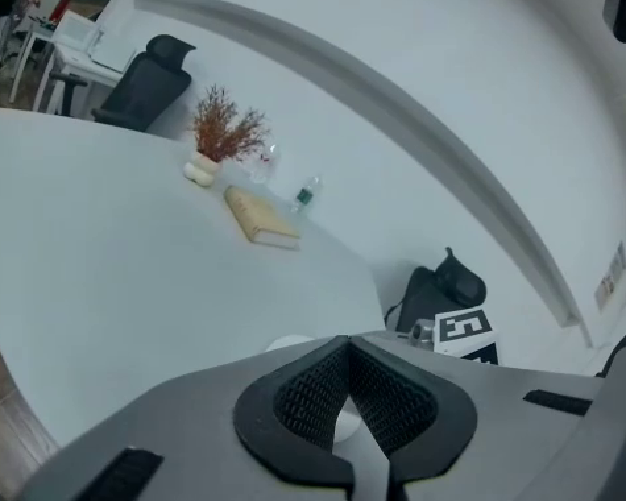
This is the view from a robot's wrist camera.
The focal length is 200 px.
By my estimate, point [158, 236] is 11.2 inches from the camera.
By my estimate, point [183, 324] is 8.2 inches from the camera.
By my estimate, point [226, 110] is 17.0 inches from the camera.
By my estimate, point [211, 342] is 8.5 inches from the camera.
